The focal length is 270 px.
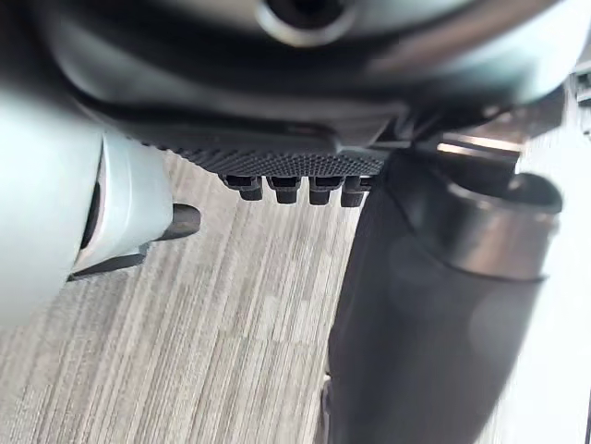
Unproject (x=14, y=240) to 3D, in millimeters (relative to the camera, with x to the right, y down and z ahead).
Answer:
(-93, 1, 86)

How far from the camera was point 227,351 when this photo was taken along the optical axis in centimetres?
61.1

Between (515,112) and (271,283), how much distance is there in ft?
2.110

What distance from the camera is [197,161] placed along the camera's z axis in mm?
79

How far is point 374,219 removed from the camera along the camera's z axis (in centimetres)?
5.8

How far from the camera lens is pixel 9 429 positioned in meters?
0.421

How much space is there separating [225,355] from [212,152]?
628mm

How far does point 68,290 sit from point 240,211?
332 mm

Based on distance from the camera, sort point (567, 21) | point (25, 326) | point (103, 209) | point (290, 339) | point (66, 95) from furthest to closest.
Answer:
point (290, 339)
point (25, 326)
point (103, 209)
point (66, 95)
point (567, 21)

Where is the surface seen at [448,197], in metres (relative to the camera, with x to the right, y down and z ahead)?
(0.023, -0.007, 0.046)

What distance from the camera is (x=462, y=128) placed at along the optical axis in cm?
4.9

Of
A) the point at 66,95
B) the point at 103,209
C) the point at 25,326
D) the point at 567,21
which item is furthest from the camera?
the point at 25,326

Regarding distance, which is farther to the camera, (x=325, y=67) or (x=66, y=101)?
(x=66, y=101)

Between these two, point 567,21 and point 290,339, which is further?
point 290,339

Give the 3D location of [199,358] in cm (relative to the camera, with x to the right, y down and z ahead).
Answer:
(-22.6, 25.4, 57.7)

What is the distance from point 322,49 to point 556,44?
3.3 cm

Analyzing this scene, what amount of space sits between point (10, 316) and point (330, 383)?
122 millimetres

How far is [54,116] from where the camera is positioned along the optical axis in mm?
83

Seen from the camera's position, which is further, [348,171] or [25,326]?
[25,326]

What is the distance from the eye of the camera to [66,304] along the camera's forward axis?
463mm

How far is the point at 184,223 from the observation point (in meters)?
0.476

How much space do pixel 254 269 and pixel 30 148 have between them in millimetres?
571

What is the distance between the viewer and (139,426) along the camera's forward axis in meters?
0.522
